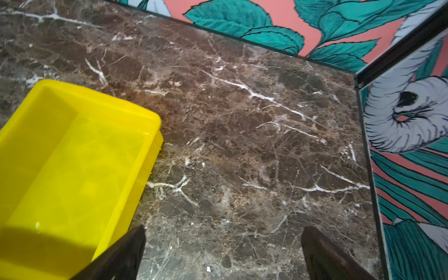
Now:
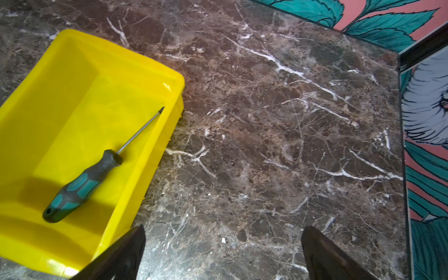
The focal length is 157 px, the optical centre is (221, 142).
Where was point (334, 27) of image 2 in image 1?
[299, 54]
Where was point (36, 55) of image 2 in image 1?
[12, 100]
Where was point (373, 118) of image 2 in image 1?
[339, 133]
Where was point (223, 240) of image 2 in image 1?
[208, 269]
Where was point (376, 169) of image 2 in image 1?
[346, 181]
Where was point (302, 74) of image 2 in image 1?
[273, 99]
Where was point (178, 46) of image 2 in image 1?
[156, 81]
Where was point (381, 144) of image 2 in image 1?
[348, 157]
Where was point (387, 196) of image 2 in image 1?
[358, 205]
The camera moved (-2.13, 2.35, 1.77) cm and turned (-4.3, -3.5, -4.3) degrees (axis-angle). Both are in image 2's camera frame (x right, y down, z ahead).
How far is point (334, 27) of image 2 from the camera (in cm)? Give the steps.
Match in image 1: (299, 54)
Lens distortion: small, but non-square pixels can throw off triangulation
Estimated depth ~ 39.7 cm
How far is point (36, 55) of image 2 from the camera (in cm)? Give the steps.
Match in image 1: (12, 100)
Lens distortion: small, but non-square pixels can throw off triangulation
Estimated depth ~ 27.9 cm
